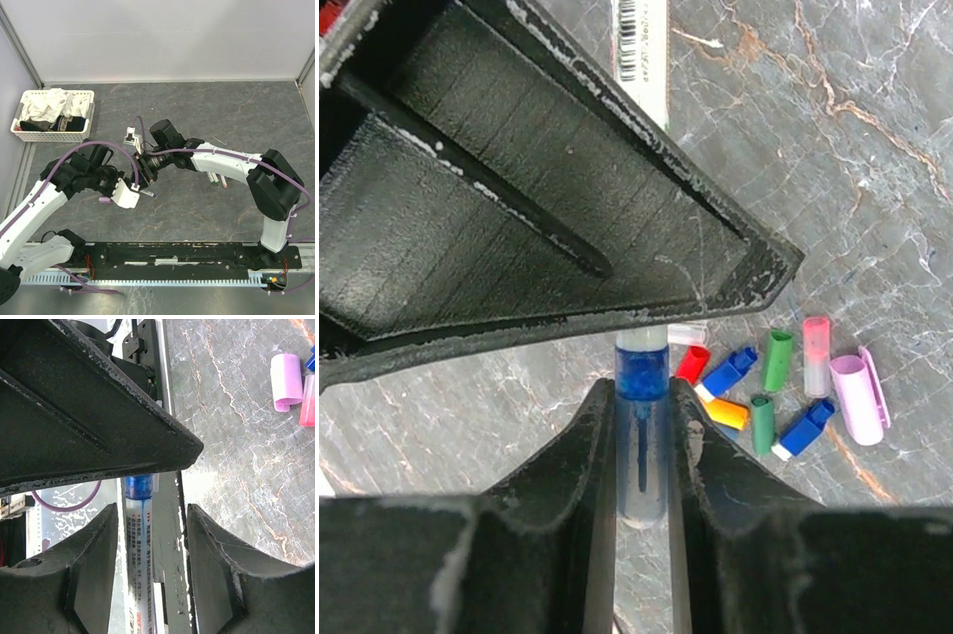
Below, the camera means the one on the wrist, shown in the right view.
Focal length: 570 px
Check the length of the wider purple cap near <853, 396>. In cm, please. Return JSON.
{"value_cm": 4.3}

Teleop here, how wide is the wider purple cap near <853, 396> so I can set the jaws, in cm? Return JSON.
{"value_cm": 2.0}

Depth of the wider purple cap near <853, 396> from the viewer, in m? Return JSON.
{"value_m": 0.262}

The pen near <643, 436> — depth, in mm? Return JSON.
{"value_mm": 121}

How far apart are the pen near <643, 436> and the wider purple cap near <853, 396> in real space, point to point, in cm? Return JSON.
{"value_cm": 17.0}

